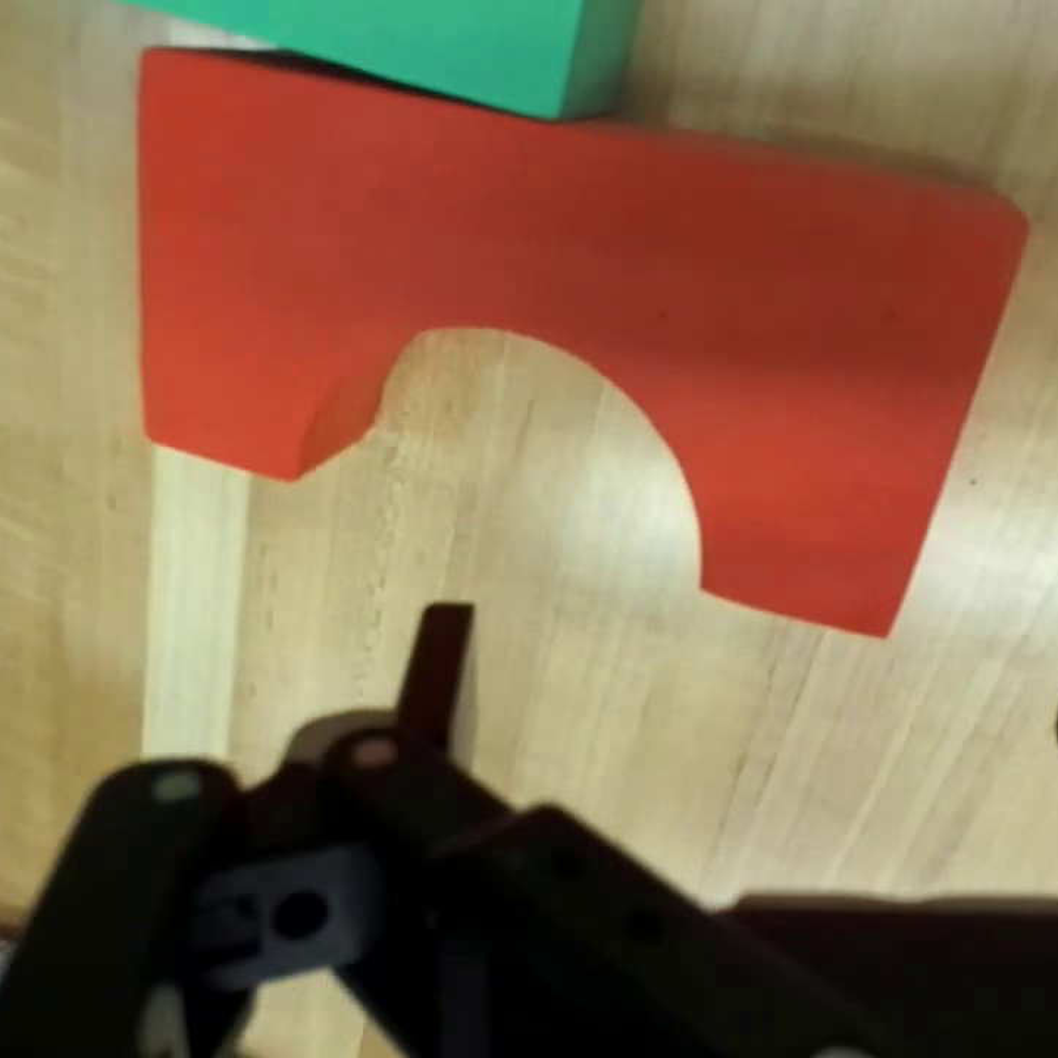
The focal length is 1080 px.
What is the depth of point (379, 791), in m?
0.106
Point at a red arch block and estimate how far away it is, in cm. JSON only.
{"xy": [773, 284], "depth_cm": 17.1}
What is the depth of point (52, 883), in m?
0.092
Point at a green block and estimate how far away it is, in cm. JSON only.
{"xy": [525, 56], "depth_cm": 16.8}
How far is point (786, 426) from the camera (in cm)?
17.9
